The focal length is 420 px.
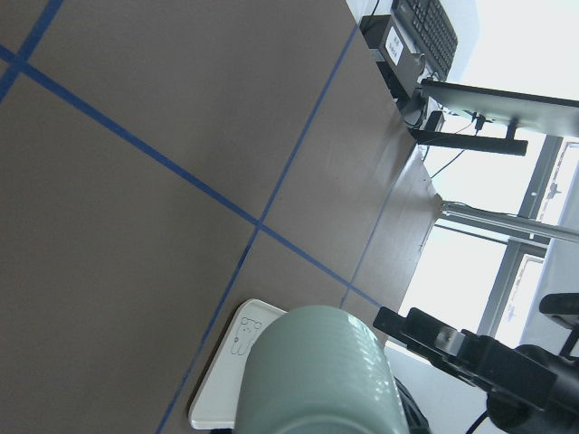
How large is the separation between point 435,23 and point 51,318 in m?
1.205

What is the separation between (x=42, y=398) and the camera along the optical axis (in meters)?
0.464

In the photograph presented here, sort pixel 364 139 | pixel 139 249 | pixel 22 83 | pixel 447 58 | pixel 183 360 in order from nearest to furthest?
pixel 22 83 < pixel 139 249 < pixel 183 360 < pixel 364 139 < pixel 447 58

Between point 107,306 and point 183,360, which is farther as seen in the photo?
point 183,360

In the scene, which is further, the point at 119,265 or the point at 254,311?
the point at 254,311

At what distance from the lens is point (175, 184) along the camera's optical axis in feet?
1.737

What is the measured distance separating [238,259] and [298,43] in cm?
34.5

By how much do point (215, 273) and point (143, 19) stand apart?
34.8 cm

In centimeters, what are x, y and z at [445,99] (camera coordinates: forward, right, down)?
(100.5, 37.3, -28.7)

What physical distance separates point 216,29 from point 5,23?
234 mm

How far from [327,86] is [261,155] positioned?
195mm

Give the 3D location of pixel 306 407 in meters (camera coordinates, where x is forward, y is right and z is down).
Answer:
(0.127, 0.005, 0.057)

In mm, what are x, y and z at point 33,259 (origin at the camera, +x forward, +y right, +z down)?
(418, -256, 40)

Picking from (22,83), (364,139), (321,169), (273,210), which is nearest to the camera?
(22,83)

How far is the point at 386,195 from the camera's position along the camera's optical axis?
3.362 ft

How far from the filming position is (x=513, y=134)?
1.058m

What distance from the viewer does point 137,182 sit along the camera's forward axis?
48.7cm

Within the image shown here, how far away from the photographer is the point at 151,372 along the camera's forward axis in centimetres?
57.8

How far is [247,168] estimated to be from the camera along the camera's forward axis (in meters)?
0.624

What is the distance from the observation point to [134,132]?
46.9cm

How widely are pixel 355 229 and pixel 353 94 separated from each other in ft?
0.983

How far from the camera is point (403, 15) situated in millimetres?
1046

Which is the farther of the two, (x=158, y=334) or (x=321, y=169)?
(x=321, y=169)
